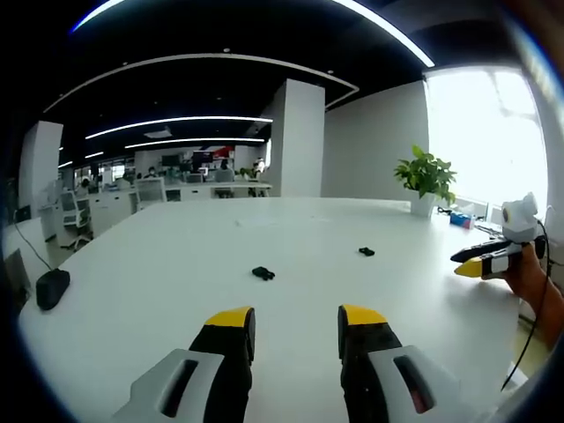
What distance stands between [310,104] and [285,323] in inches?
119.59

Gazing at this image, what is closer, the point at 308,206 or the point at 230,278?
the point at 230,278

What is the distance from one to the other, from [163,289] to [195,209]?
56.8 cm

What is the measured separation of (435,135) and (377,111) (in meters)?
1.02

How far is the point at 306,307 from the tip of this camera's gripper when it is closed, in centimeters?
8.7

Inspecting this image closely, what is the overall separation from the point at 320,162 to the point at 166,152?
15.577ft

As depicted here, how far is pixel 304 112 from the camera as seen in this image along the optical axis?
250.2cm

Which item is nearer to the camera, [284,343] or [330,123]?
[284,343]

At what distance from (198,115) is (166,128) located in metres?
1.38

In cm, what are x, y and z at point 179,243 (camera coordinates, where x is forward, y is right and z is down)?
(34.8, -23.9, 4.6)

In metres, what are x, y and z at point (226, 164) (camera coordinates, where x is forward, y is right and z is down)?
(4.203, -1.553, -1.402)

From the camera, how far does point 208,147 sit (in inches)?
197.88

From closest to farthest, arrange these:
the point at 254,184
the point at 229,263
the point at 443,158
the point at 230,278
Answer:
the point at 230,278, the point at 229,263, the point at 443,158, the point at 254,184

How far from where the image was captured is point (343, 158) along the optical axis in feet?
10.51

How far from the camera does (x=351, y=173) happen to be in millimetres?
3069

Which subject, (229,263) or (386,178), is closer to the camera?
(229,263)

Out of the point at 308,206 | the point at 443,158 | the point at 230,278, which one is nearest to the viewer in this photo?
the point at 230,278

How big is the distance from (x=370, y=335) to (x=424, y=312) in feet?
0.56

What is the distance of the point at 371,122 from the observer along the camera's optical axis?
2472mm

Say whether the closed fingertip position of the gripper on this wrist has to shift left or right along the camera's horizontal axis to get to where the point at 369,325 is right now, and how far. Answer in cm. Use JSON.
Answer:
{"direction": "right", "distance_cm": 4.1}

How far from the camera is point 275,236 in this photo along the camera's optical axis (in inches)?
16.78

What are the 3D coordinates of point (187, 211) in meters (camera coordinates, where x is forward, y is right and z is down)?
(0.661, -0.411, -0.044)

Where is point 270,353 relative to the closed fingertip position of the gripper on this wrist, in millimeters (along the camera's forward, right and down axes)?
(6, -15, 61)

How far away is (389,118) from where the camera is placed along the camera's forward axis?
2152mm

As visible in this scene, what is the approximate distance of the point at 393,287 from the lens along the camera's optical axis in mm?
228

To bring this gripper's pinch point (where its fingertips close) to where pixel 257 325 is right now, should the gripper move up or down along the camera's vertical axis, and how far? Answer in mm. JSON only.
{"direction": "down", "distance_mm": 52}

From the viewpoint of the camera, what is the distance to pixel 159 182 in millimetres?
1758
